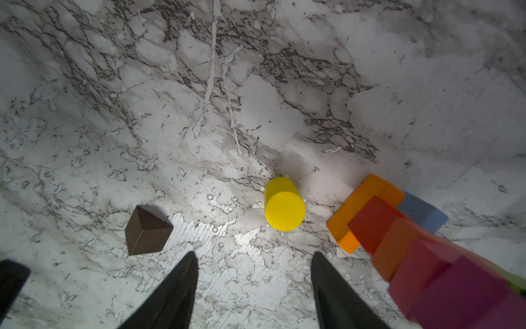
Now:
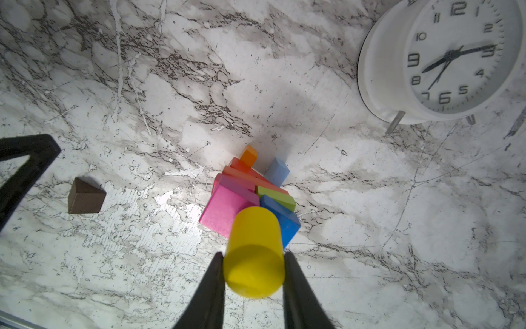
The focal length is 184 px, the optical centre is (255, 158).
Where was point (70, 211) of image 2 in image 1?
[130, 251]
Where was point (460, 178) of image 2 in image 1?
out of view
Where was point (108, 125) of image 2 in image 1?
[186, 140]
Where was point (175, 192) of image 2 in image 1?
[262, 230]
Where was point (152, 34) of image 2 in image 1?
[262, 20]
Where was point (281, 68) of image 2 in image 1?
[434, 71]
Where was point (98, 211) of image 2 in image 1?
[160, 250]
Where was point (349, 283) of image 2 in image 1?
out of view
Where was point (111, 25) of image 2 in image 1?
[208, 7]
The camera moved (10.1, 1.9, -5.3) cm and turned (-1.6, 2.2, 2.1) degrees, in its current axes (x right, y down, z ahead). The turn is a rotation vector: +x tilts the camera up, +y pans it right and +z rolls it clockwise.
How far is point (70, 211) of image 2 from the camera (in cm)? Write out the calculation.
Match in image 1: (130, 251)
Lens distortion: small, but non-square pixels can throw off triangulation
Depth by eye ≈ 20.9 cm
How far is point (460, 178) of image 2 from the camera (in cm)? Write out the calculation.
Match in image 1: out of view, so can't triangulate
Depth by eye ≈ 22.9 cm
